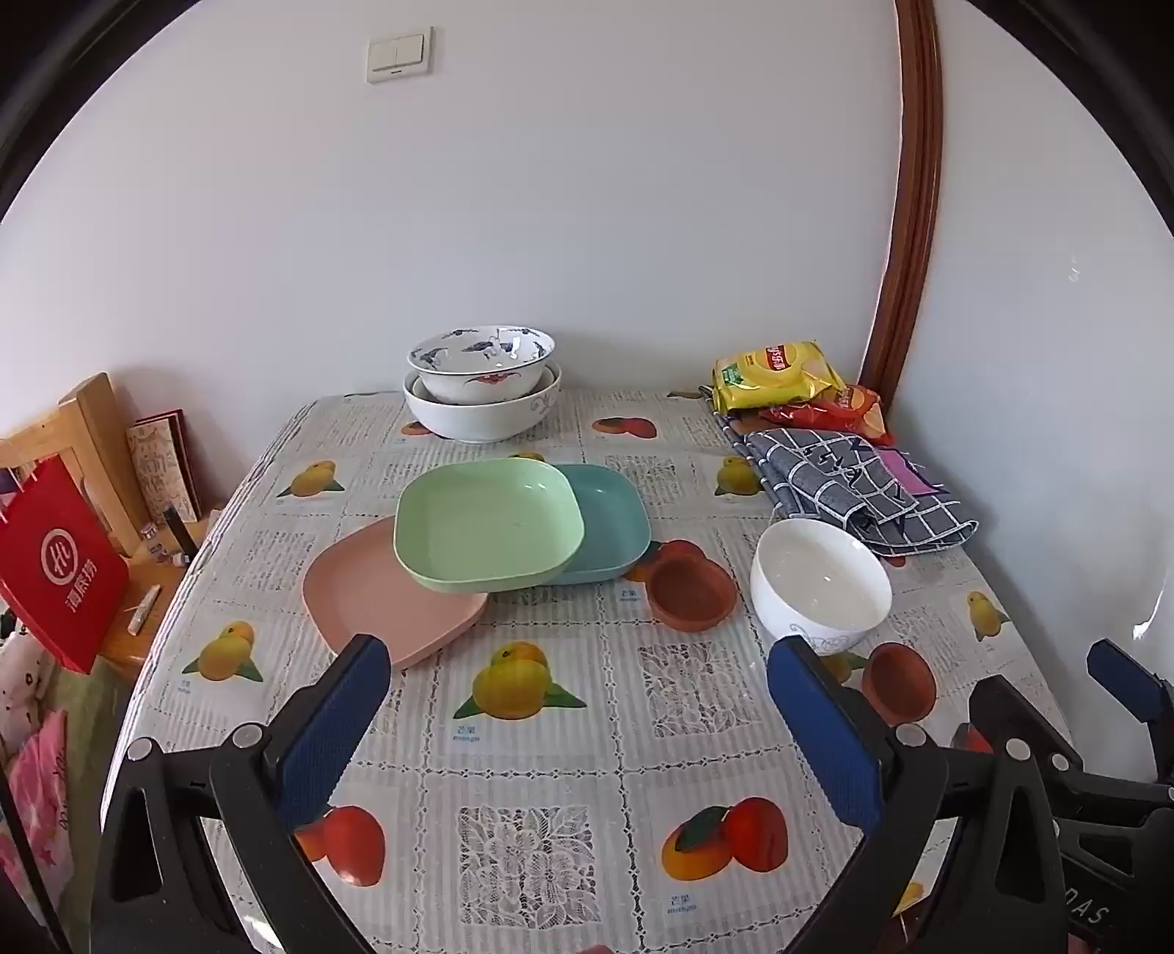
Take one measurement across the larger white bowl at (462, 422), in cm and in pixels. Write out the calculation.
Real size ~ 16.5 cm
Edges: (412, 410), (555, 400)
Size in pixels = sqrt((555 - 412)**2 + (410 - 400)**2) = 143 px
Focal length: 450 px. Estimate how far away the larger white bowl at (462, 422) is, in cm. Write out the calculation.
Depth = focal length * real size / size in pixels = 450 * 16.5 / 143 = 51.9 cm
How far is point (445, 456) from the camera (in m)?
0.503
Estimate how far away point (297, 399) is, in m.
0.621
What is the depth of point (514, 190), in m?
0.492
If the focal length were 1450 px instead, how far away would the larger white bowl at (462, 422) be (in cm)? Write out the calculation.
Depth = focal length * real size / size in pixels = 1450 * 16.5 / 143 = 167.3 cm
